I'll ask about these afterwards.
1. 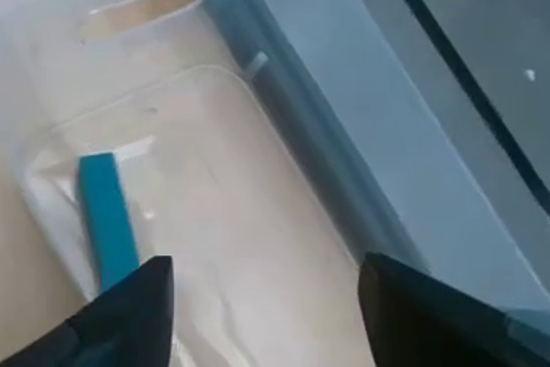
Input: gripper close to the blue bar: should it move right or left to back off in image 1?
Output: right
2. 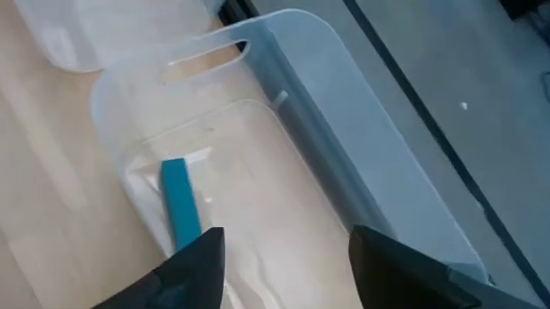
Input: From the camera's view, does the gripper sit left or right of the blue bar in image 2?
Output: right
